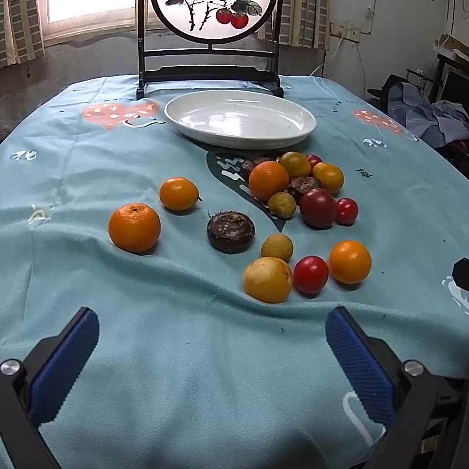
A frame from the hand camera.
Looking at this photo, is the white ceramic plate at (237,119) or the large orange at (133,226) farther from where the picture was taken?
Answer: the white ceramic plate
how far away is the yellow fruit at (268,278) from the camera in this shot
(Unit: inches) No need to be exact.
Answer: 8 in
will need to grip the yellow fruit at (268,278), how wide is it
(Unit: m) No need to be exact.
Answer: 0.04 m
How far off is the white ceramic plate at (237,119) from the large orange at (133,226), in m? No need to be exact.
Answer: 0.34 m
